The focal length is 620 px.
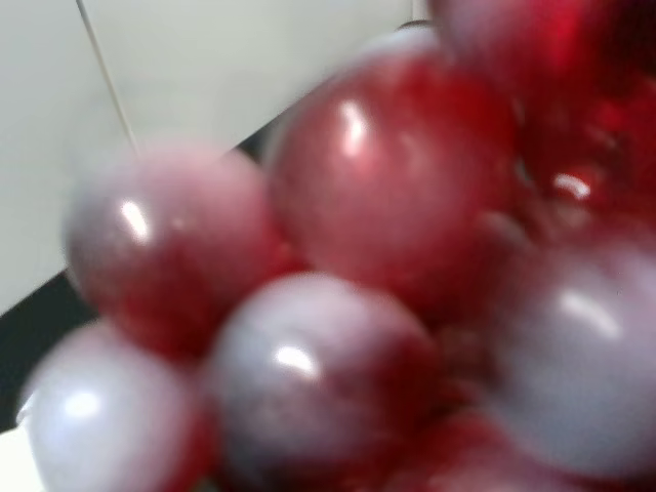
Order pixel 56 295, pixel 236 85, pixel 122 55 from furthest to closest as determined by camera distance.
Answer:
1. pixel 236 85
2. pixel 122 55
3. pixel 56 295

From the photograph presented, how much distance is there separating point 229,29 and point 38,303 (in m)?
0.311

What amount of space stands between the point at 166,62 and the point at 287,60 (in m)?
0.140

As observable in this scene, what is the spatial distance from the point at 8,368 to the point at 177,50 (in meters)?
0.309

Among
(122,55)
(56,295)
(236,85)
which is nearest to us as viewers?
(56,295)

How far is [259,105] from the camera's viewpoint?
0.633 meters

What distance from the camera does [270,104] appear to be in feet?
2.108

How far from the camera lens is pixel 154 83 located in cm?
55.1

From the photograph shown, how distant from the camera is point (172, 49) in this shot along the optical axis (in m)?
0.552

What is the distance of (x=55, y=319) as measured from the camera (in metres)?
0.413

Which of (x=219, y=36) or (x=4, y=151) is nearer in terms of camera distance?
(x=4, y=151)

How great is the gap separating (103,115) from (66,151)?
0.146 feet

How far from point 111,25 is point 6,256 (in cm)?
20.1

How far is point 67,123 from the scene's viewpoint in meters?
0.499

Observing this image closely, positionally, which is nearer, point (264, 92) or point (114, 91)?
point (114, 91)

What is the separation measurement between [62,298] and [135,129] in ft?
0.619

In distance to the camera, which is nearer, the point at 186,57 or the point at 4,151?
the point at 4,151

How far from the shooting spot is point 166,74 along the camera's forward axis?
557 mm

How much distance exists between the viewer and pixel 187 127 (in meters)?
0.589

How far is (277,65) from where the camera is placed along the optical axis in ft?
2.096

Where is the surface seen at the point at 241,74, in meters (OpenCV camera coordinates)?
(-0.090, -0.172, 0.611)

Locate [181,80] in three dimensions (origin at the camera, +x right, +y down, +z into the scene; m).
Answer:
(-0.138, -0.154, 0.569)

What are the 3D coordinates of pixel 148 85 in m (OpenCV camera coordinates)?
(-0.162, -0.144, 0.548)
